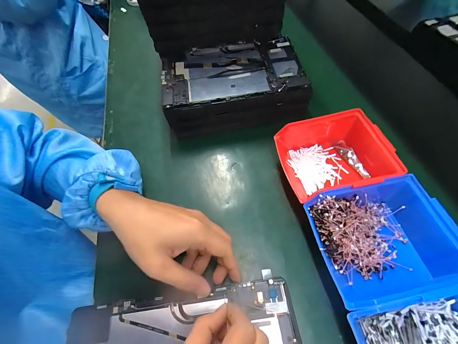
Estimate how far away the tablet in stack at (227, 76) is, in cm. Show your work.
Edges: (161, 82), (300, 63)
Actual span ≈ 24.6 cm
Span in the image = √((300 − 161)² + (82 − 63)²) = 140 px
Focal length ≈ 230 px
Depth = focal length × actual span ÷ span in the image = 230 × 24.6 ÷ 140 = 40.4 cm
